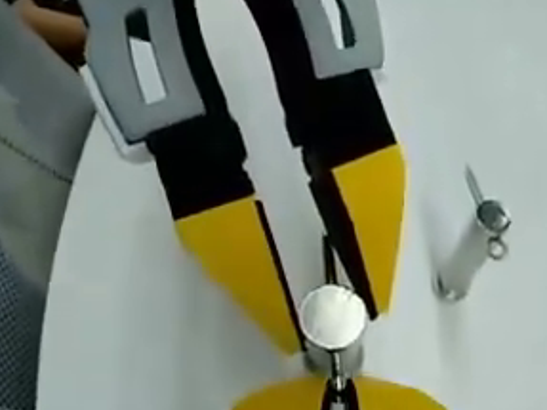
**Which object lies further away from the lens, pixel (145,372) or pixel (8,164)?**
pixel (8,164)

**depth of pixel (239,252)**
about 9.6 cm

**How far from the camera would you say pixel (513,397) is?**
about 13.8 cm

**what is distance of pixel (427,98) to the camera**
about 23.7 cm

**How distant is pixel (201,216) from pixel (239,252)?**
about 1.3 cm

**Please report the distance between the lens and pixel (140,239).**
about 20.8 cm

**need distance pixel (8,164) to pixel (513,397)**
about 30.9 cm

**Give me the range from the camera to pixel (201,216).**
about 9.5 cm

